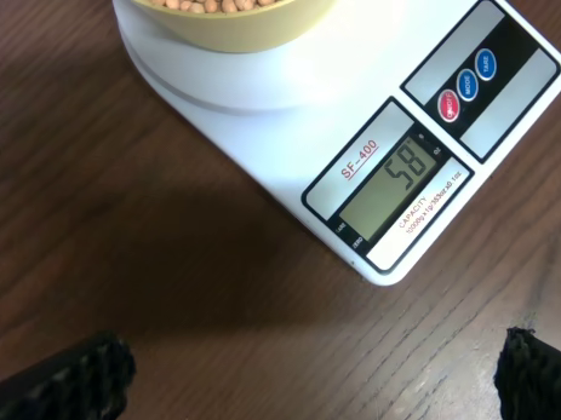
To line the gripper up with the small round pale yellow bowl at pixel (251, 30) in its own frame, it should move 0.024 metres left and 0.070 metres up.
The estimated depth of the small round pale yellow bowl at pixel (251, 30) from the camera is 0.144 metres.
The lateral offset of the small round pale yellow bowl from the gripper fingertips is 0.024 metres left.
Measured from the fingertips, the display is 0.118 metres away.
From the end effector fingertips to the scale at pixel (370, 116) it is 0.126 metres.
